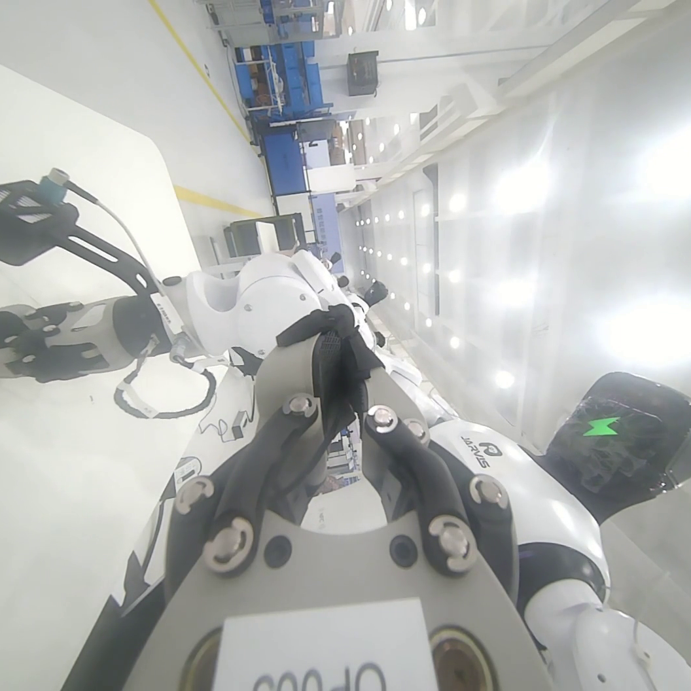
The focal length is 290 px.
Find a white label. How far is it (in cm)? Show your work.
Position in the image: (324, 644)
Edge pixels: (218, 644), (428, 644)
Size in the image = 428 − 218 = 210 px
True size ≈ 3.5 cm
Distance = focal length × true size / size in the image = 290 × 3.5 / 210 = 4.8 cm
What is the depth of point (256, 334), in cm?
24.8
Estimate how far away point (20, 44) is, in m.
1.164
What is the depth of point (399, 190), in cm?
678.4
